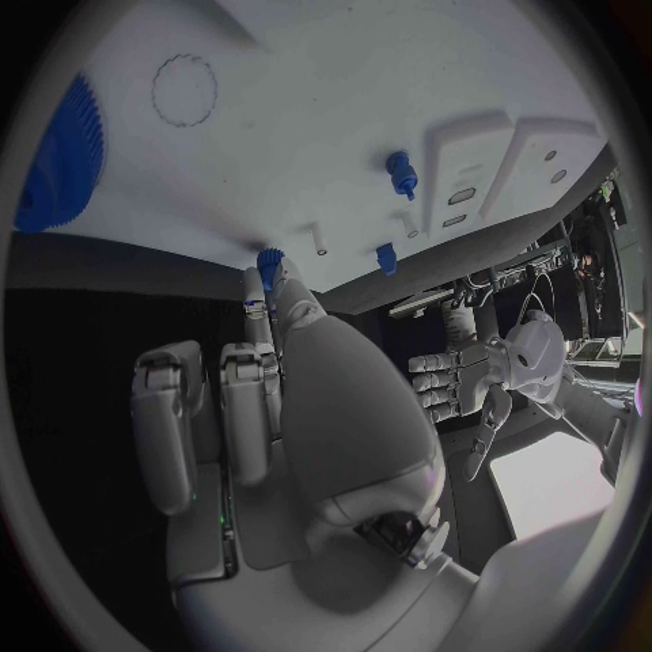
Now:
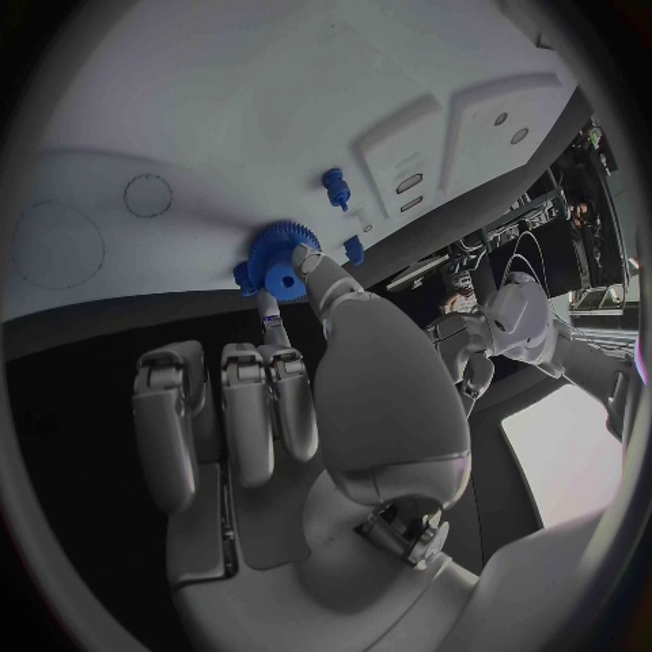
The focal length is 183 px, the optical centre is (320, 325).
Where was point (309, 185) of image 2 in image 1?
[371, 163]
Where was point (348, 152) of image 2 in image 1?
[420, 140]
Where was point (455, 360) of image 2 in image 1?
[474, 390]
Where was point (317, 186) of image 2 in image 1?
[379, 168]
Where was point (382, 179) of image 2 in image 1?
[442, 183]
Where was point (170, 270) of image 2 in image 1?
[180, 222]
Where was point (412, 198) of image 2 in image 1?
[457, 215]
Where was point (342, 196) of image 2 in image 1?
[409, 182]
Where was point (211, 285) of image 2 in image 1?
[224, 260]
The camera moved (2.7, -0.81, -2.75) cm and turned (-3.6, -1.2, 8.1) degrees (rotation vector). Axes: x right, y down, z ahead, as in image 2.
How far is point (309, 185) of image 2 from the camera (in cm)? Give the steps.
Same point in image 1: (371, 163)
Lens distortion: too large to triangulate
Depth by eye: about 10.3 cm
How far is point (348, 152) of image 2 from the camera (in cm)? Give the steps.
Same point in image 1: (420, 140)
Lens distortion: too large to triangulate
Depth by eye: about 8.8 cm
